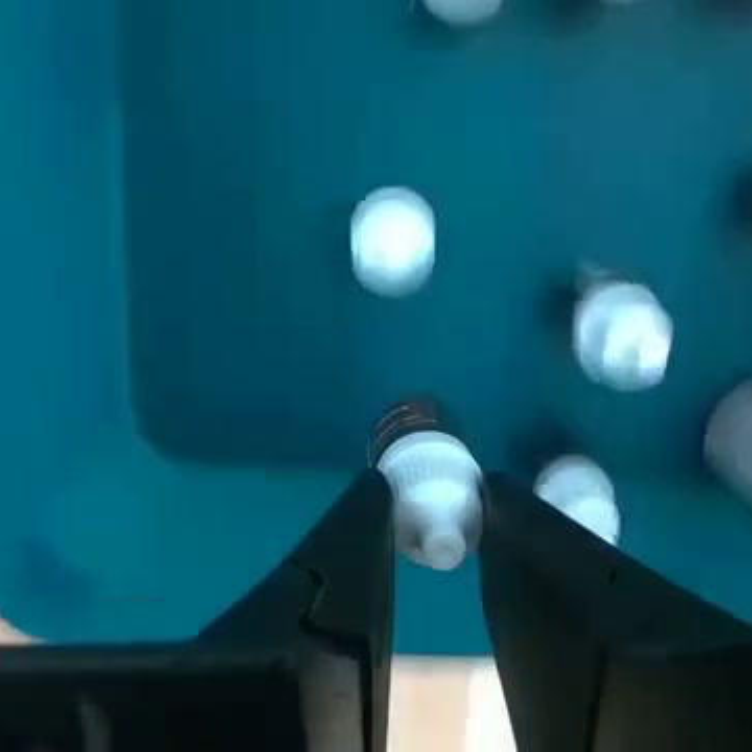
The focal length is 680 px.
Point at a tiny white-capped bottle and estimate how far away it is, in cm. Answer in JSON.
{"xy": [429, 466], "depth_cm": 10.9}
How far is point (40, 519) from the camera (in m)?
0.143
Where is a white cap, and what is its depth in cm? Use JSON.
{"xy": [391, 218], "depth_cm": 14.0}
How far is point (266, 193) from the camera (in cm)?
17.6
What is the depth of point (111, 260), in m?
0.172
